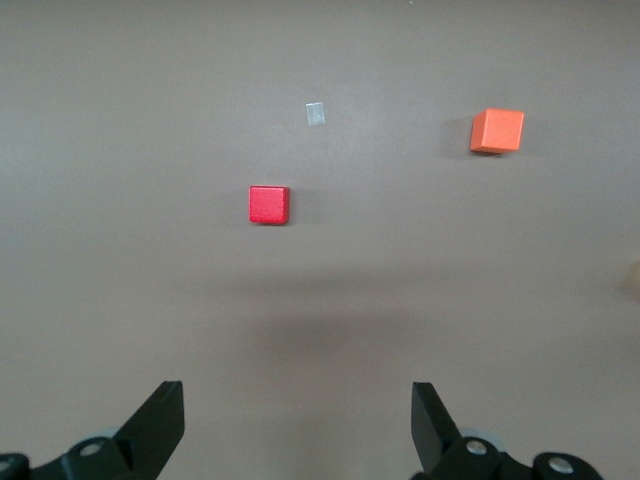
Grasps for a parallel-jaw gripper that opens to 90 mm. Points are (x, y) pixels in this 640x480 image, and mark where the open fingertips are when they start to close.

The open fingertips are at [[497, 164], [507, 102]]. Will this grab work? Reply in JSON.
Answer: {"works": true}

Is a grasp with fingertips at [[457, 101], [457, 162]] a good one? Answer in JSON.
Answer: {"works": false, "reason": "misses"}

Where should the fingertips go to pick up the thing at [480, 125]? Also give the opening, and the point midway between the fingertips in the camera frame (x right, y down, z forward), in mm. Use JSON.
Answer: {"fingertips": [[478, 156], [507, 109]], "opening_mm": 73, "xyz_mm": [231, -151, 525]}

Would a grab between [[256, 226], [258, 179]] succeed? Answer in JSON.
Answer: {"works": true}

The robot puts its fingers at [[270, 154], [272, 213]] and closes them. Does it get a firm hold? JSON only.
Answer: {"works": false, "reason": "finger_hits_object"}

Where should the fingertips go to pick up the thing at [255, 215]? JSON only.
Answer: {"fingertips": [[246, 203], [294, 204]]}

